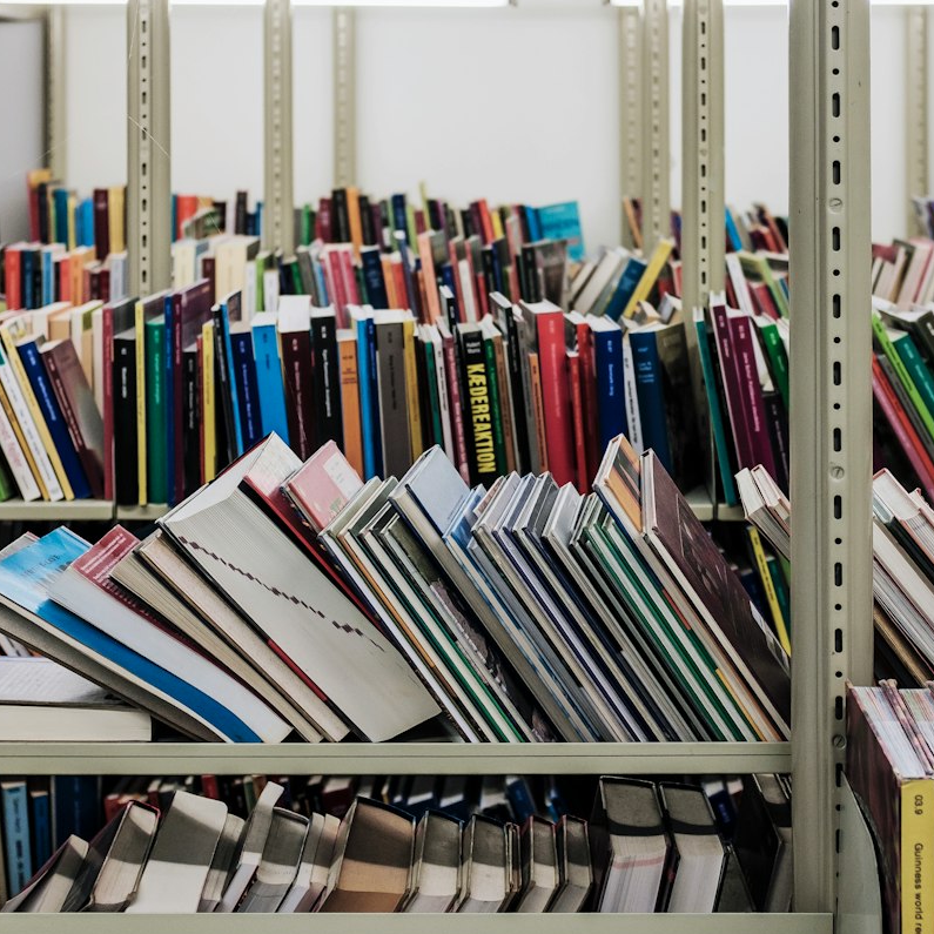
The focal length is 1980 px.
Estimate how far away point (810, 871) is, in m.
1.291
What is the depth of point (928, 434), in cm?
185.9
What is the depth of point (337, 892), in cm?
133.8
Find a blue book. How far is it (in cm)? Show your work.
Position in the image: (38, 605)
Edges: (7, 552), (255, 738)
Size in the image = √((255 - 7)² + (738 - 552)²) = 310 px
Actual size ≈ 20.8 cm
Distance from the camera = focal length × actual size / size in the image = 1980 × 20.8 / 310 = 132.9 cm
